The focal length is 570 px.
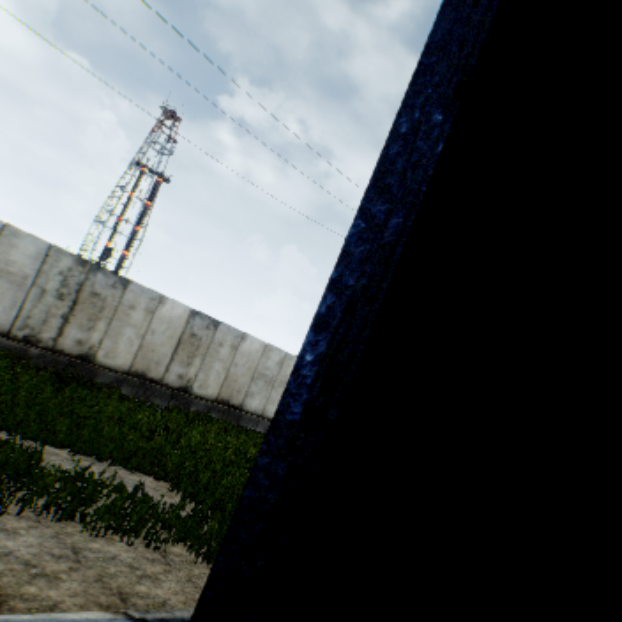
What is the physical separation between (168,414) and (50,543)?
11675 millimetres

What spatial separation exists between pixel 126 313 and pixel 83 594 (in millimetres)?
15411

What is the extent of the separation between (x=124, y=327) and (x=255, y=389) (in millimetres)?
6030

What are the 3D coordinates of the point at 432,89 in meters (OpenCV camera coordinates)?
(0.36, -0.64, 1.66)

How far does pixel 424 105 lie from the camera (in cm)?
165

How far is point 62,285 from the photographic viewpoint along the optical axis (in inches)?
725

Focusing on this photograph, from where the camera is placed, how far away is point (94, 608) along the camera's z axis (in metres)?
4.84

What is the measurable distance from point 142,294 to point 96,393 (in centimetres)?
490

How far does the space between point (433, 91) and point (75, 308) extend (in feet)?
61.0

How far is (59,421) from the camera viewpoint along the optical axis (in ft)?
35.9

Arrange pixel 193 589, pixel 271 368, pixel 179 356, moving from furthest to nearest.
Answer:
pixel 271 368
pixel 179 356
pixel 193 589

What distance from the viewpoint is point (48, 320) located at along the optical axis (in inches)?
720

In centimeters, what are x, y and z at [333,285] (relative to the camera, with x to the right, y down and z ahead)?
(7, -7, 162)

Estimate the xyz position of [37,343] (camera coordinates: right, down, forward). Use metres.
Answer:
(-7.81, 1.08, 18.18)

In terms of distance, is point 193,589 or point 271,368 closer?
point 193,589

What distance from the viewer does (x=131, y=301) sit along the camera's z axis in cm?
1983

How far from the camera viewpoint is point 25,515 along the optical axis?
6516mm

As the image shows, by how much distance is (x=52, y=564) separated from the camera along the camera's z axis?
546 centimetres

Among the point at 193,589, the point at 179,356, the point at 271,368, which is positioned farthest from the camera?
the point at 271,368

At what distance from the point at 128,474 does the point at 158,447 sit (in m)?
2.42

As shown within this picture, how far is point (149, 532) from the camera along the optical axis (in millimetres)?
6755

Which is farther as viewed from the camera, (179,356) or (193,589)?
(179,356)
